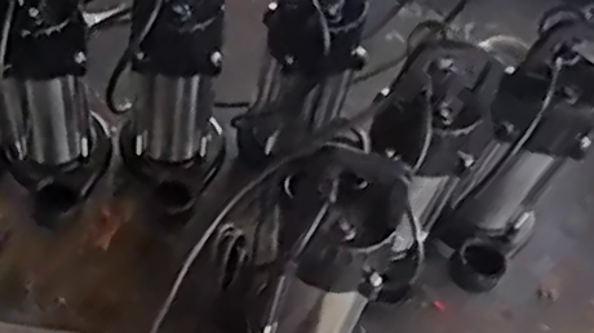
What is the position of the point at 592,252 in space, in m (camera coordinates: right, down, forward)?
(0.347, 0.106, 0.969)

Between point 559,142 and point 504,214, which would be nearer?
point 559,142

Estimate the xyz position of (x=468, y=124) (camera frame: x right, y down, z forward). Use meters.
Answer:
(0.154, -0.036, 0.744)

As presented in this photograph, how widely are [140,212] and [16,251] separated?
148mm

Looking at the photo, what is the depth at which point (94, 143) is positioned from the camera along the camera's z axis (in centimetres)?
86.7

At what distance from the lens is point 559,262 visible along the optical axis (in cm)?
97.8

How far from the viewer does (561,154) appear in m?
0.808

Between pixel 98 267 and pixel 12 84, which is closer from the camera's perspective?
pixel 12 84

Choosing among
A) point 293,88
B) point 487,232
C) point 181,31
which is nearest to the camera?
point 181,31

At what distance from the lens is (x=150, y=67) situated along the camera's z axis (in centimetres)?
76.3

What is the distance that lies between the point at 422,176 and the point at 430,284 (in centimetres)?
18.5

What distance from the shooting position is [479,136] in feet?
2.659

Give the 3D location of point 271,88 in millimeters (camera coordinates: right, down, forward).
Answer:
(-30, -84, 873)

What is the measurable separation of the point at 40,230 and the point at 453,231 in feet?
1.527

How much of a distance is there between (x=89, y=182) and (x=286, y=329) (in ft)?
0.941

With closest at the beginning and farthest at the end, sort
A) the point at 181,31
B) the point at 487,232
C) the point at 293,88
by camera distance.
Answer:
the point at 181,31 → the point at 293,88 → the point at 487,232

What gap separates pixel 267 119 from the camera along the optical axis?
84.9 cm

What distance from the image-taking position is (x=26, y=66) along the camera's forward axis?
2.440 ft

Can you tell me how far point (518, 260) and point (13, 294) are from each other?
0.612 meters

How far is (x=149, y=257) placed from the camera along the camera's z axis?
0.867 m

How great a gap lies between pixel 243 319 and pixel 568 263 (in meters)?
0.420

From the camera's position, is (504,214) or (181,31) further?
(504,214)

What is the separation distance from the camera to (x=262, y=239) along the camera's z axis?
2.730 ft
